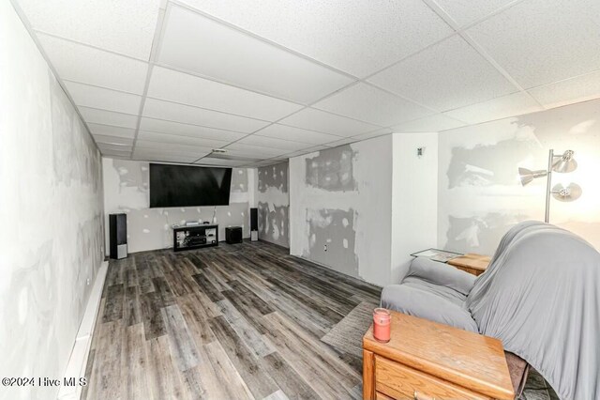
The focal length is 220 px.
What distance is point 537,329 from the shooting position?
113 centimetres

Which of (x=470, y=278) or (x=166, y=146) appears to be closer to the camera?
(x=470, y=278)

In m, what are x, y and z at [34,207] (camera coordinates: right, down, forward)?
(-1.51, 0.05, 1.26)

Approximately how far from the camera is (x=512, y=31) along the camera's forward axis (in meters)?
1.20

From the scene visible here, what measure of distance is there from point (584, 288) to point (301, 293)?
2776 millimetres

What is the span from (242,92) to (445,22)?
1.44 meters

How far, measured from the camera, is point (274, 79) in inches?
65.7

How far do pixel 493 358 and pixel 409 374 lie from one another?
0.41 metres

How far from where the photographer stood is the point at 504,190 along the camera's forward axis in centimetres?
275

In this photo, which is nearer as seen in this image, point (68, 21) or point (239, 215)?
point (68, 21)

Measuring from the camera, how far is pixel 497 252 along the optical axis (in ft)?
6.15

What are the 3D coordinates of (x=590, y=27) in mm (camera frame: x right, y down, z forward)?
(1542, -914, 1179)

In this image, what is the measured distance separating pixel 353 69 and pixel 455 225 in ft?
9.27

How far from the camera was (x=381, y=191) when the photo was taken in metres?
3.41

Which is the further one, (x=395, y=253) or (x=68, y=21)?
(x=395, y=253)

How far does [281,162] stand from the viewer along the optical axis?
20.5 ft

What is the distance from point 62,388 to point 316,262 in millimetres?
3704

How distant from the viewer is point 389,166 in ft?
10.8

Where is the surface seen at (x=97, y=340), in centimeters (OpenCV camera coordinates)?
(-201, 139, 220)

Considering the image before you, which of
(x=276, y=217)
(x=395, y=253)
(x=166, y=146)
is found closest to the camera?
(x=395, y=253)

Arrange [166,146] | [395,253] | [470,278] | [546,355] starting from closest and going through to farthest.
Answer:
[546,355] → [470,278] → [395,253] → [166,146]

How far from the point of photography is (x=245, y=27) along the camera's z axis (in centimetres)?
115

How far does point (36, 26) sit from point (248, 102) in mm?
1287
